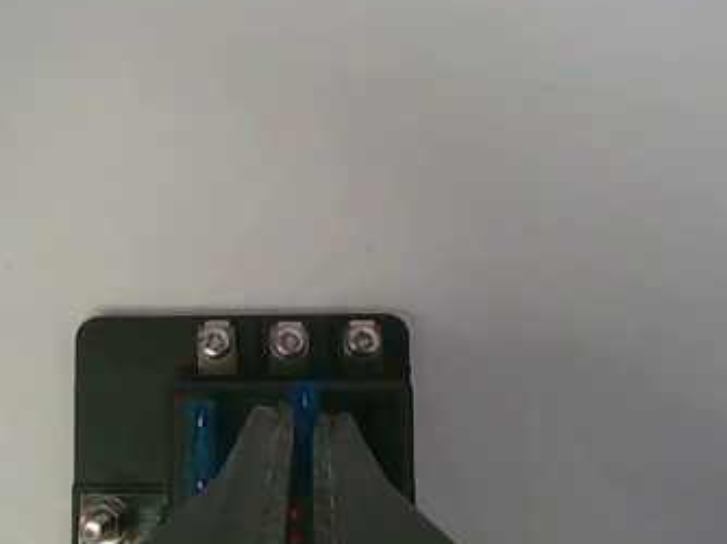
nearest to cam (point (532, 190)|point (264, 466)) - point (264, 466)
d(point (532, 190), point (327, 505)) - 11.2 cm
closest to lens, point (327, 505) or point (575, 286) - point (327, 505)
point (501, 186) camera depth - 19.1 cm
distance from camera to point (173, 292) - 18.4 cm
